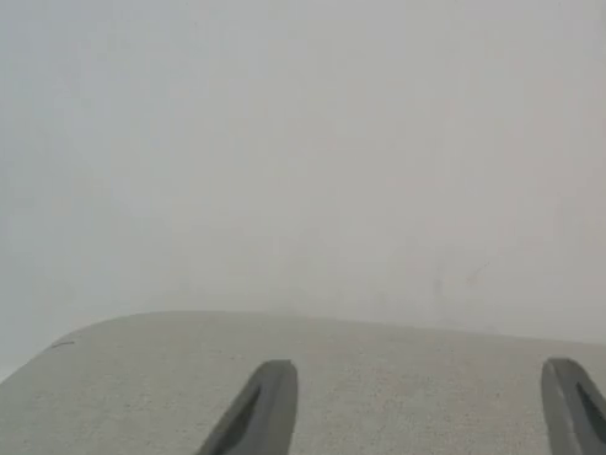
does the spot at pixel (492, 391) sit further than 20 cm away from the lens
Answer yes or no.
Yes
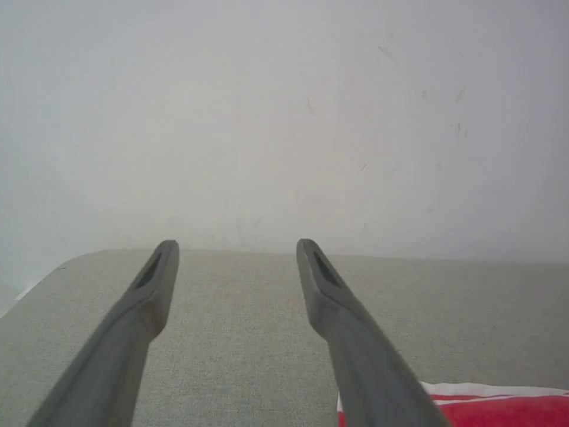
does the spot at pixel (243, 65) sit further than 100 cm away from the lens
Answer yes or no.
No
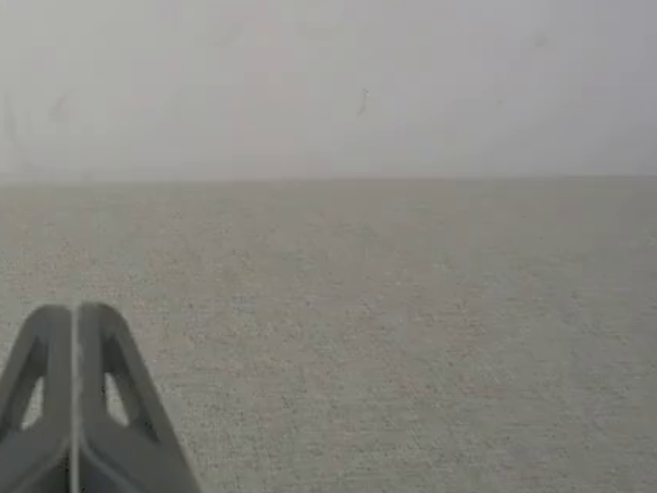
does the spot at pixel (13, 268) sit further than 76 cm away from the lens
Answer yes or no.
No
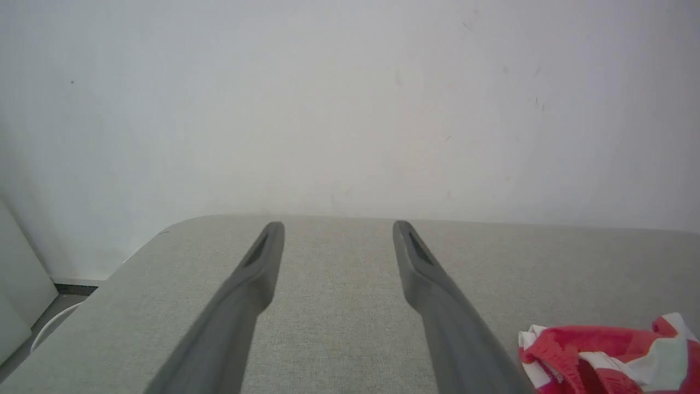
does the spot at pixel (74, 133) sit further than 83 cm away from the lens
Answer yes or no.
No
